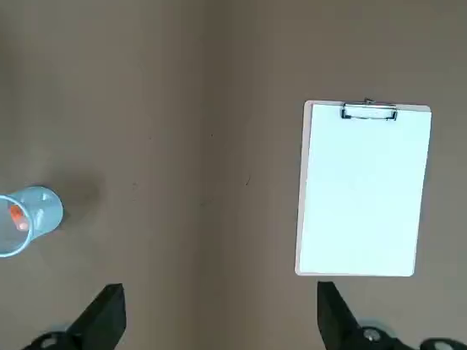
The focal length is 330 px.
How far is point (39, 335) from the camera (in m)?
0.57
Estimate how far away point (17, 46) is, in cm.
52.4
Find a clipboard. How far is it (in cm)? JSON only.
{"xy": [365, 149], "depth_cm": 57.2}
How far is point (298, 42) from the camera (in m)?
0.55
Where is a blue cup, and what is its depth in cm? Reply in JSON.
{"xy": [7, 222], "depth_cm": 50.7}
